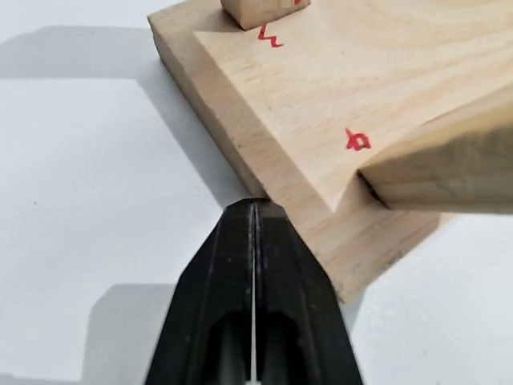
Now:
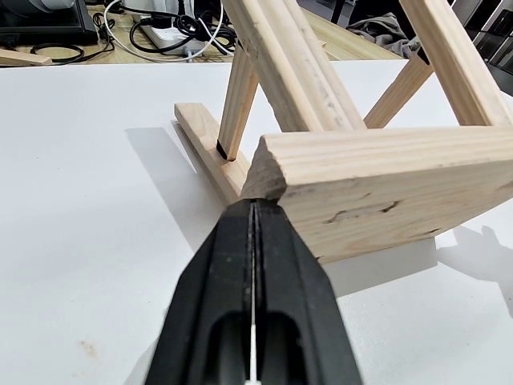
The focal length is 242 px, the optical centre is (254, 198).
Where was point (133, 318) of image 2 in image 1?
[42, 222]
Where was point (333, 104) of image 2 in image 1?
moved
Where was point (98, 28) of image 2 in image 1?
out of view
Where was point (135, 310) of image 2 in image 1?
[45, 209]
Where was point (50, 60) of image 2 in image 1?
out of view
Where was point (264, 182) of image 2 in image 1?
moved
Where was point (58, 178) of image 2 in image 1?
out of view
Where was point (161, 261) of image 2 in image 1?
[84, 136]
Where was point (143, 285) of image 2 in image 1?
[55, 173]
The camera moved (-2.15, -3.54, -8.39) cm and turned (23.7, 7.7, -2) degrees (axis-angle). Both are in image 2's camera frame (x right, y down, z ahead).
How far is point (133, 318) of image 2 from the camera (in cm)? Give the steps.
Same point in image 1: (42, 222)
Lens distortion: small
Corrected for the turn = (42, 222) rotated by (-23.7, -7.7, 2) degrees = (-67, 337)
Disparity in x = -67 - 133 = -200 px
Pixels from centre = -67 - 254 = -321 px
Depth = (focal length × move right - pixels from centre × move ahead) / disparity = (242 × (-2.15) - (-321) × (-8.39)) / (-200) = (-520.3 - 2693.19) / (-200) = -3213.49 / (-200) = 16.1 cm
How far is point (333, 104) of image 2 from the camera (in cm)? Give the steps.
Same point in image 1: it moved, so can't triangulate
Estimated depth ≈ 10.8 cm
